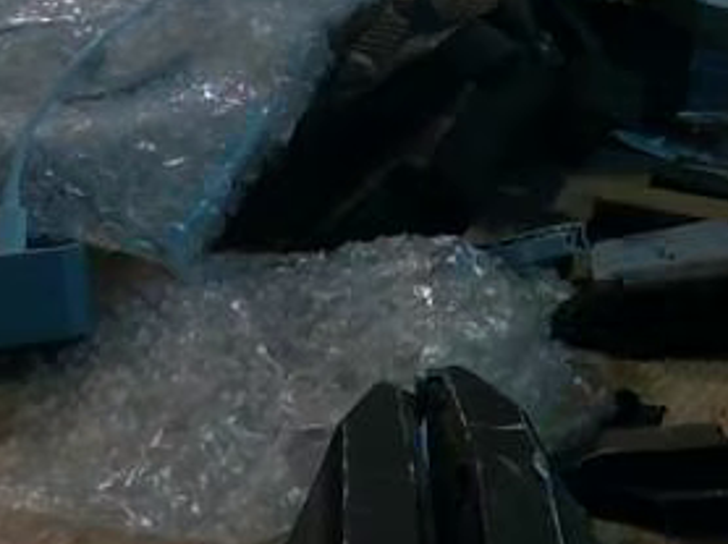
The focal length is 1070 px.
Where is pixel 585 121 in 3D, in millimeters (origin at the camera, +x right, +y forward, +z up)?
(83, 407, 57)

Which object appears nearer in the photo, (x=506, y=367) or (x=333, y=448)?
(x=333, y=448)

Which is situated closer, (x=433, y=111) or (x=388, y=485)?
(x=388, y=485)

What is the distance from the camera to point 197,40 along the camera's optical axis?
0.342 meters

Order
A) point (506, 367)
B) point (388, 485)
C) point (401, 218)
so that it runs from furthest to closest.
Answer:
point (401, 218) → point (506, 367) → point (388, 485)

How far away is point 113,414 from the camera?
0.911 ft

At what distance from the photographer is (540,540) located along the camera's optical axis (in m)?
0.078

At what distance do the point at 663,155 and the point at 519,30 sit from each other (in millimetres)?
143

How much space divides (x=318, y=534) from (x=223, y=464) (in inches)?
6.94

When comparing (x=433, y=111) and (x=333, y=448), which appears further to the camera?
(x=433, y=111)

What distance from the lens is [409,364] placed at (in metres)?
0.251

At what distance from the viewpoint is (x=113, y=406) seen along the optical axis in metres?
0.280

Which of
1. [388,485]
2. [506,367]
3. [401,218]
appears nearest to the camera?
[388,485]

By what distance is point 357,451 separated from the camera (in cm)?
8.9

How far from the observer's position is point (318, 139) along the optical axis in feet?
1.051

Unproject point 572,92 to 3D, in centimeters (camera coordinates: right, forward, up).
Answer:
(7.7, 39.9, 6.6)

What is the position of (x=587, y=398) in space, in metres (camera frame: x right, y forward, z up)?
(0.050, 0.242, -0.028)

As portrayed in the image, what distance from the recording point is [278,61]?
329 mm

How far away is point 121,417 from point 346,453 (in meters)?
0.199

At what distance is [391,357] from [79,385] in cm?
9.3

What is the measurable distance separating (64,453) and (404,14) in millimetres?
164

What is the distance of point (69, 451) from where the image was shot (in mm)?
269

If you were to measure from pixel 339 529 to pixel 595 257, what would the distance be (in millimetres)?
205
